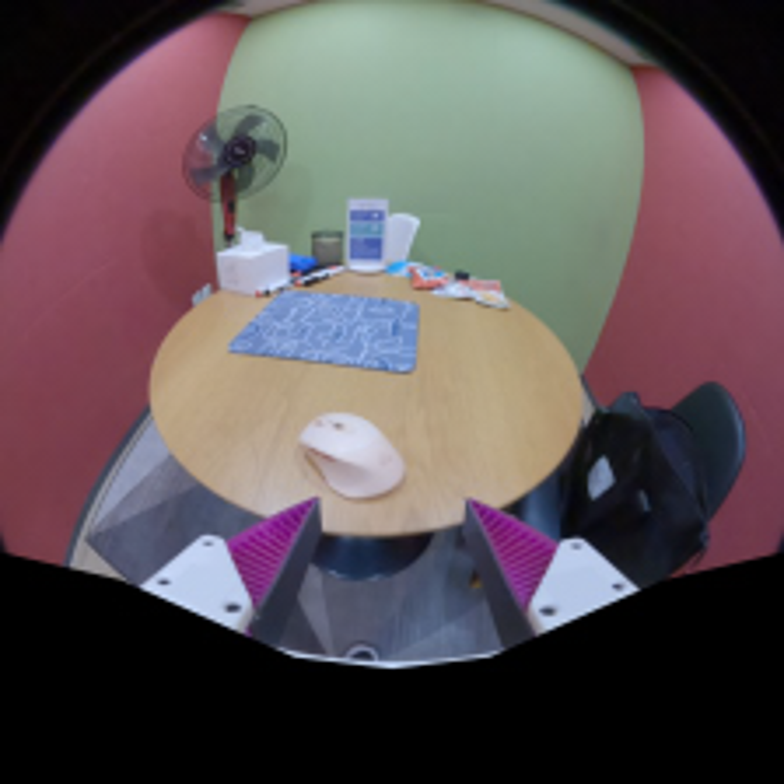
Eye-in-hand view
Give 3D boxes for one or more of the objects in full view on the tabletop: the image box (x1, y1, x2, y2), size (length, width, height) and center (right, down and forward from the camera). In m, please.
- beige computer mouse: [301, 413, 406, 497]; [0.097, 0.058, 0.044]; [-0.040, 0.063, 0.285] m

